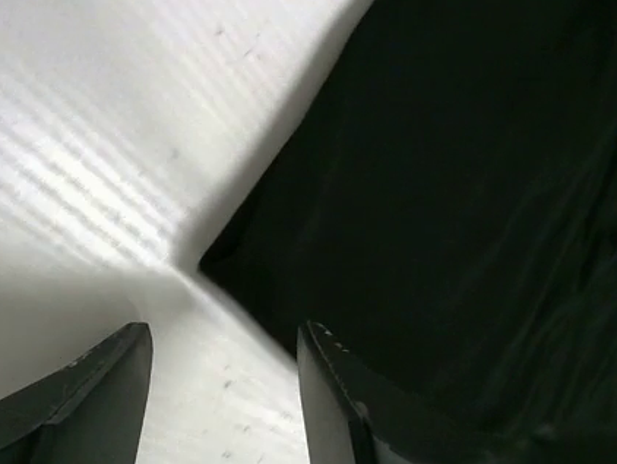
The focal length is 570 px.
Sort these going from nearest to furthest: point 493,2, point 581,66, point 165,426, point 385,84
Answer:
point 165,426, point 385,84, point 493,2, point 581,66

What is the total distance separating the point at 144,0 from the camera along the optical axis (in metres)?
0.14

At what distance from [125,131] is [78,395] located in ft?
0.24

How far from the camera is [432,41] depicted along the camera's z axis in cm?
22.0

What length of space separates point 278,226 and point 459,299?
0.380 feet

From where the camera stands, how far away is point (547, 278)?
0.32 m

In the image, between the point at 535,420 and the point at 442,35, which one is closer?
the point at 442,35

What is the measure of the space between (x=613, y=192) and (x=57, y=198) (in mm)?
332

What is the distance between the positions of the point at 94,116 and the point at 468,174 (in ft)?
0.54

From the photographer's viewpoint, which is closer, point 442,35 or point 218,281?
point 218,281

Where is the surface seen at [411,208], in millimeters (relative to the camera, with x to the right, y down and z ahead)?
(38, -8, 224)

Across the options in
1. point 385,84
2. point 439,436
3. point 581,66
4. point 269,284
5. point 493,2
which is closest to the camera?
point 439,436

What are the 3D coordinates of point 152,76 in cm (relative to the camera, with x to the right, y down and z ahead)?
(-3.9, -3.9, 14.2)

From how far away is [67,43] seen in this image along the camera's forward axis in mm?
126

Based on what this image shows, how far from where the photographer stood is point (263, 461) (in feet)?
0.62

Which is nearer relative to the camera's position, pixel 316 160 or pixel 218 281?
pixel 218 281

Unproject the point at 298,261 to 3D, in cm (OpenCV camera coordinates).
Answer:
(-0.3, 1.0, 18.6)

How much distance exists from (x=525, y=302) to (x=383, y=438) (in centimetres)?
25.1

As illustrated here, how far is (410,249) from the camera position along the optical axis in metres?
0.23

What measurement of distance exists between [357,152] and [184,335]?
3.39 inches

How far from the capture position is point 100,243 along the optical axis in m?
0.14

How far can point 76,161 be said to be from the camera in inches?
5.12

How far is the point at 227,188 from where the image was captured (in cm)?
16.3
